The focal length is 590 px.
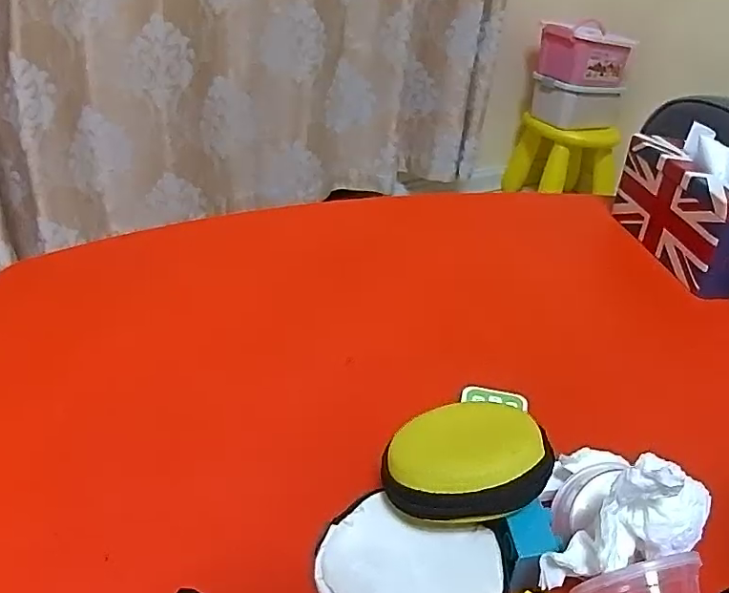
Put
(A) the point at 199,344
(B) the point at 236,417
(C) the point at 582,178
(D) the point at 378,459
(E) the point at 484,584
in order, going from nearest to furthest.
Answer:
(E) the point at 484,584, (D) the point at 378,459, (B) the point at 236,417, (A) the point at 199,344, (C) the point at 582,178

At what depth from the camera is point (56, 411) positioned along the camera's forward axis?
1.097 feet

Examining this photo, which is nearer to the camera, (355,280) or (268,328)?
(268,328)

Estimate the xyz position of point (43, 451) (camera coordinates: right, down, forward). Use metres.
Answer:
(-0.196, 0.079, 0.307)

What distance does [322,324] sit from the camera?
1.331 ft

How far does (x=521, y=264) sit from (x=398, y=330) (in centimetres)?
14.7

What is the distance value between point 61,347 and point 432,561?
0.306 metres

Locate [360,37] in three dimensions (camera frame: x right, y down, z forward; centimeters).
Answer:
(-2.9, -57.7, 121.7)

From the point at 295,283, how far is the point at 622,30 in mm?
1492

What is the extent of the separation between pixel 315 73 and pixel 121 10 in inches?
17.07

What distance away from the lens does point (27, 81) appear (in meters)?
0.857

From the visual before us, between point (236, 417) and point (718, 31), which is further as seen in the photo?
point (718, 31)

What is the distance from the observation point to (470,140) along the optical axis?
1.475m

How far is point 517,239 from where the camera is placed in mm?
524

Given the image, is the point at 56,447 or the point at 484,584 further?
the point at 56,447

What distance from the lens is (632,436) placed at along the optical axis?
321 mm

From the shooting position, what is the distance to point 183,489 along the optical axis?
0.287 metres

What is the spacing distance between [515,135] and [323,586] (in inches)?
63.65

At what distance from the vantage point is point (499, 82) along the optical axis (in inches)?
59.68

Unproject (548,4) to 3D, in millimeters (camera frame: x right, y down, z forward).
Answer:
(446, -819, 1405)

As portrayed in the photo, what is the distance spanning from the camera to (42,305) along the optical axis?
1.422 ft

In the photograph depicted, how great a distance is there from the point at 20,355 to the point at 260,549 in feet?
0.834

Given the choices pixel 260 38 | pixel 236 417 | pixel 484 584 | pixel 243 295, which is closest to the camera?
pixel 484 584
